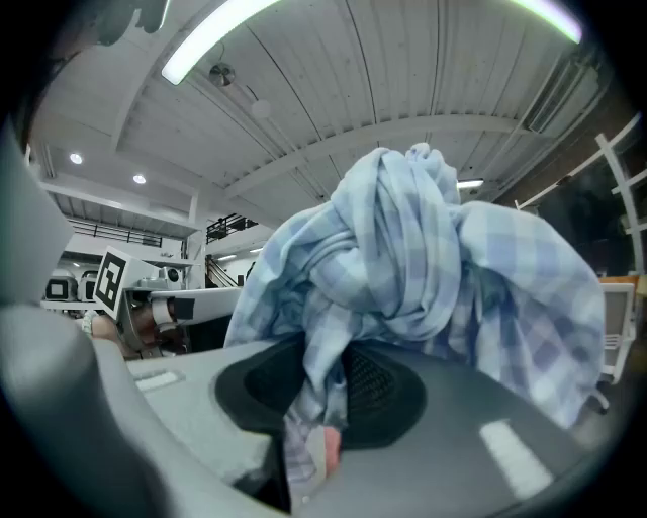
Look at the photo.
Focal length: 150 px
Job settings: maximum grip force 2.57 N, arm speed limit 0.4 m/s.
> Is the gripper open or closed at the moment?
It looks closed, with its dark fingertips pinching the fabric.
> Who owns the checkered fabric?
Can't tell from a photo.
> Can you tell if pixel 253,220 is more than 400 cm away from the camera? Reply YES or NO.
NO
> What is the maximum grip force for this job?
The maximum grip force is 2.57 N.
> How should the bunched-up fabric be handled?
Grip it firmly and avoid snagging it.
